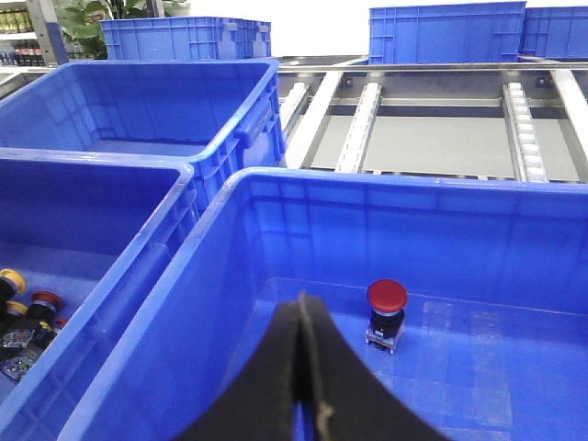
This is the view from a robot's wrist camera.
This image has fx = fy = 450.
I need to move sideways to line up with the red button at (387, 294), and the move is 89 mm right.
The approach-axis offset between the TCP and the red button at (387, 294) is 290 mm.
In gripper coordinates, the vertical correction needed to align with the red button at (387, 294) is 162 mm down.
